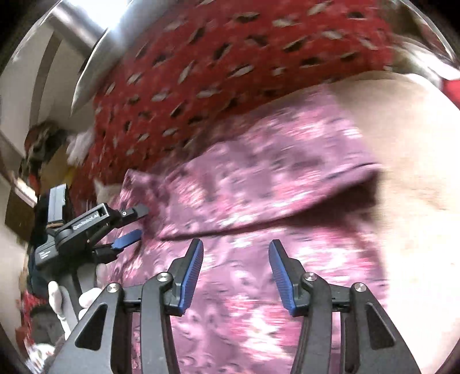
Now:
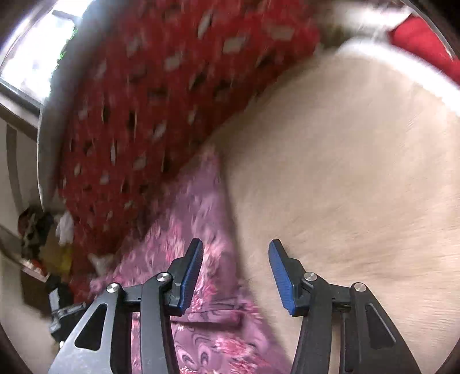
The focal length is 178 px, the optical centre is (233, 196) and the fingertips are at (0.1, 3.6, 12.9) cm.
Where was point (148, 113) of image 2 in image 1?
[241, 51]
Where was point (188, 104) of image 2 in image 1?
[279, 61]
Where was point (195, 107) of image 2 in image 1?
[282, 65]
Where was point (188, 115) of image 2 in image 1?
[274, 69]
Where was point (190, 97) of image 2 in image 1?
[282, 56]
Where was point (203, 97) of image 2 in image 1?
[292, 60]
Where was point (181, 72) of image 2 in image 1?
[285, 33]
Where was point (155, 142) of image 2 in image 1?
[233, 78]
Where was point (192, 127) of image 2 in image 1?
[273, 81]
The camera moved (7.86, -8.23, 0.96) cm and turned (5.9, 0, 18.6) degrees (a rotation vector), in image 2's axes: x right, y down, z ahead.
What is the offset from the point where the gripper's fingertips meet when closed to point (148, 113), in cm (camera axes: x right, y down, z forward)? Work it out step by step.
Match in image 1: (241, 51)
Lens distortion: too large to triangulate
Estimated depth ≈ 25.3 cm
Right of the camera ≈ -14.5 cm
Down from the camera ≈ -14.2 cm
Offset = (right, down, depth) - fingertips = (-14.5, -14.2, 25.3) - (0.1, 3.6, 12.9) = (-14.6, -17.8, 12.4) cm
Is that point where the fingertips would close? no
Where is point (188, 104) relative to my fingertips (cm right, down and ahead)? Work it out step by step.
Match in image 1: (279, 61)
Lens distortion: too large to triangulate
Estimated depth ≈ 25.9 cm
Right of the camera ≈ -7.5 cm
Down from the camera ≈ -15.2 cm
Offset = (right, down, depth) - fingertips = (-7.5, -15.2, 25.9) - (0.1, 3.6, 12.9) = (-7.6, -18.8, 13.0) cm
Is that point where the fingertips would close? no
